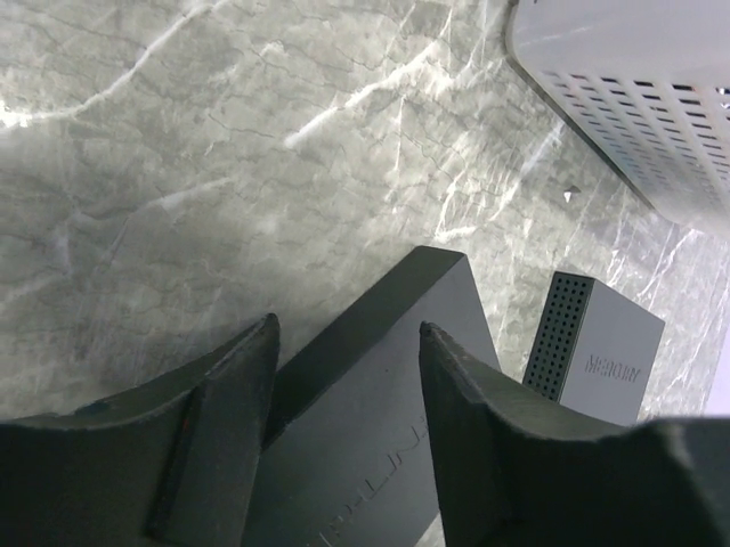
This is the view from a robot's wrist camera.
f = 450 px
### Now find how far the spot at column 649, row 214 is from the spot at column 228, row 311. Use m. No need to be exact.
0.37

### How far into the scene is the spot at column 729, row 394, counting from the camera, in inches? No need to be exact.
26

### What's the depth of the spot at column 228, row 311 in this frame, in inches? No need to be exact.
6

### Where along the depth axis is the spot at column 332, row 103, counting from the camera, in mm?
153

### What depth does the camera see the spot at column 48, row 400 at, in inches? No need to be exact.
4

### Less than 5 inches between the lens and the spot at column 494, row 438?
yes

